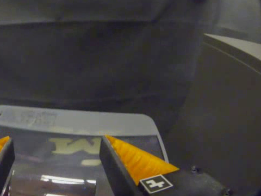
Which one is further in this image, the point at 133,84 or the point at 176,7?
the point at 133,84

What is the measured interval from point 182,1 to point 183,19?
0.072 metres

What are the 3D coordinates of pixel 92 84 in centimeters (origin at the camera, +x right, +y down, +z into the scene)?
(-13.0, -5.5, 59.3)

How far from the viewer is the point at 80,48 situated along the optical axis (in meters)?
0.501

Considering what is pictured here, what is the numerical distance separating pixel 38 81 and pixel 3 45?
18.5 centimetres

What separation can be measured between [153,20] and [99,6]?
7.19 inches

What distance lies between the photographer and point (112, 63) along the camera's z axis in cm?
56.7

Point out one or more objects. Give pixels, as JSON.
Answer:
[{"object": "small grey washing machine", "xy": [55, 120]}]

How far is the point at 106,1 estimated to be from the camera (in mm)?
434

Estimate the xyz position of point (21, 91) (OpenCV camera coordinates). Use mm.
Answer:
(-384, -17, 538)

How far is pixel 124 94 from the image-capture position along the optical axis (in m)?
0.657

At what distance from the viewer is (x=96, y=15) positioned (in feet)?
1.484

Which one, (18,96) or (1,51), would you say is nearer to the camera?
(1,51)

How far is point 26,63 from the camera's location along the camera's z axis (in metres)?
0.479

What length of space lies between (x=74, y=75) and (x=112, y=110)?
0.225 metres

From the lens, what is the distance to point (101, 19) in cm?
46.4

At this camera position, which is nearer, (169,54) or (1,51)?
(1,51)

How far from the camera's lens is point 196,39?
1.990 ft
